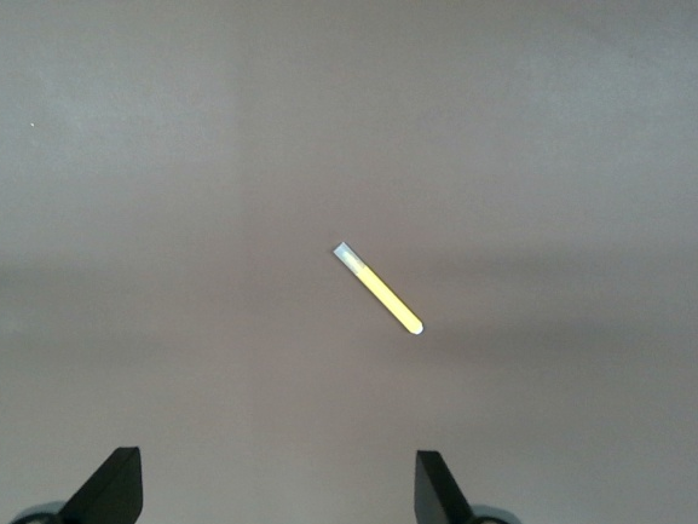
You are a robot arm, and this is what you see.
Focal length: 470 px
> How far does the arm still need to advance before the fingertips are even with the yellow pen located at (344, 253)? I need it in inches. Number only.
13.8
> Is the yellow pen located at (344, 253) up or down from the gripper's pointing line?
up
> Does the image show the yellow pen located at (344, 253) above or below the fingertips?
above
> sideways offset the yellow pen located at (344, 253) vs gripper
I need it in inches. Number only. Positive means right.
1.8
